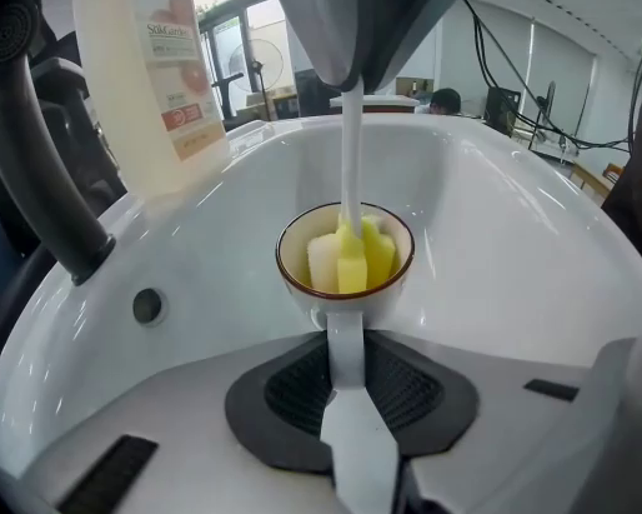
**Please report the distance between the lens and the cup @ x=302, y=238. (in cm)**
approximately 12.9 centimetres

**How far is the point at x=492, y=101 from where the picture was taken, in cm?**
approximately 159.7 centimetres

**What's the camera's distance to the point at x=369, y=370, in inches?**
approximately 3.5 inches

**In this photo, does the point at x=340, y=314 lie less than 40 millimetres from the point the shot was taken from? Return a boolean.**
false

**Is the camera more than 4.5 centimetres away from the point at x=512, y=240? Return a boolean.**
true

